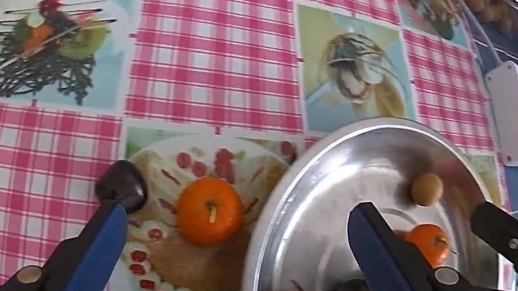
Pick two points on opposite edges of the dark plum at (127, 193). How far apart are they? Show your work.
Actual span: about 2.8 cm
Edge pixels: (104, 172), (143, 207)
Span in the image = sqrt((143 - 104)^2 + (207 - 172)^2) = 52 px
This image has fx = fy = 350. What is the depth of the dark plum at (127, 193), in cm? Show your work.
Distance = focal length * actual span / span in the image = 350 * 2.8 / 52 = 18.8 cm
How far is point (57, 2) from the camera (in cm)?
22.7
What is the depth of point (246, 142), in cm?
22.6
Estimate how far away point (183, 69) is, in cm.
23.5
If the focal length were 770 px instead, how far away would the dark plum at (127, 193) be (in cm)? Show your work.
Distance = focal length * actual span / span in the image = 770 * 2.8 / 52 = 41.5 cm
